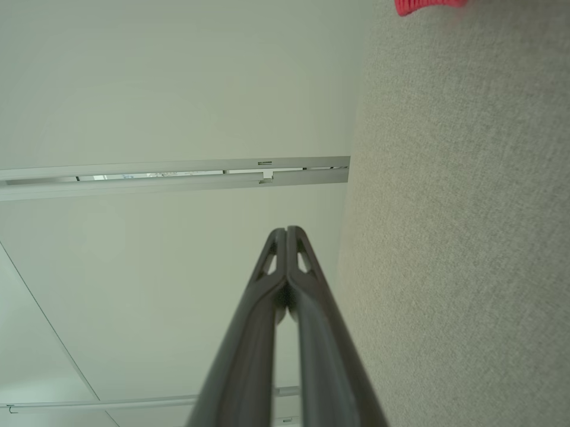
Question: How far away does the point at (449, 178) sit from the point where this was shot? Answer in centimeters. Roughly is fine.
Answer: The camera is 20 centimeters from the point at (449, 178).

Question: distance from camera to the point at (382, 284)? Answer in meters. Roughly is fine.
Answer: I'd say 0.31 meters.

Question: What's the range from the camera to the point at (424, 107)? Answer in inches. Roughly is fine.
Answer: It's roughly 9 inches from the lens.

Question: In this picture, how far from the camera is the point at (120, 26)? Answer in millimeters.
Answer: 562 millimeters.

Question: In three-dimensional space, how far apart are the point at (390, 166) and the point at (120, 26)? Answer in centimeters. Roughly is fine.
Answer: About 61 centimeters.

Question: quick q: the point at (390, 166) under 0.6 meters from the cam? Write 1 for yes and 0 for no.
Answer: 1

